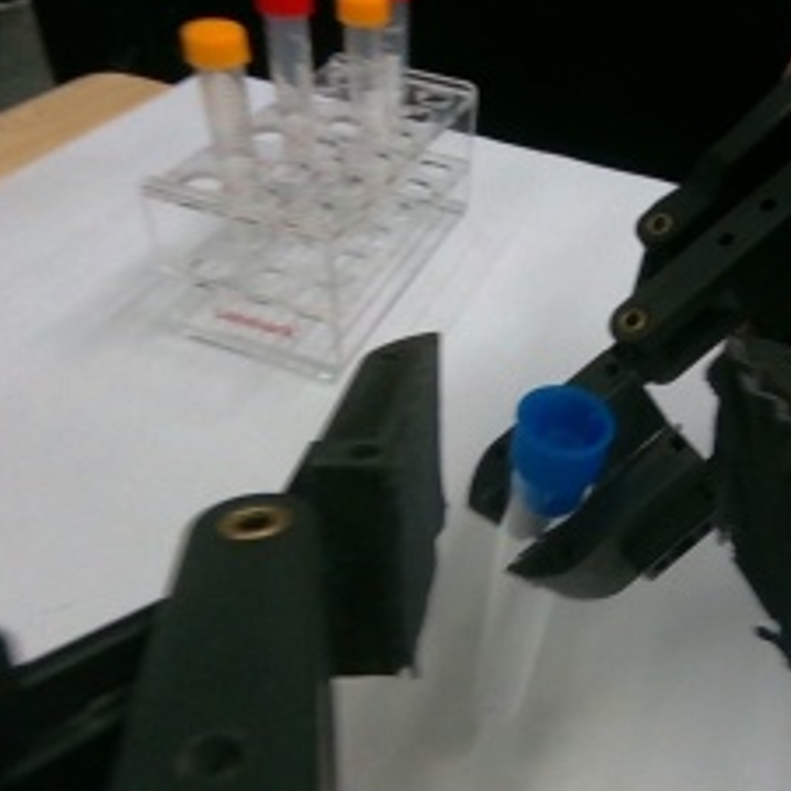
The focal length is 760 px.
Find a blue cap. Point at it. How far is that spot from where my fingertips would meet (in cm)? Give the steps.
Where the fingertips would meet: at (575, 423), depth: about 11.4 cm
Blue cap: at (565, 418), depth: about 13.1 cm
Ahead = object depth - fingertip depth = 13.1 - 11.4 = 1.7 cm
Right of the fingertips: about 0.0 cm
Down from the fingertips: about 0.0 cm
Total distance = sqrt(ahead^2 + right^2 + down^2) = sqrt(1.7^2 + 0.0^2 + 0.0^2) = 1.7 cm
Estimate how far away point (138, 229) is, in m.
0.389
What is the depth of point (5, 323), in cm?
32.6
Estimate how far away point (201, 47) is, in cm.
27.4
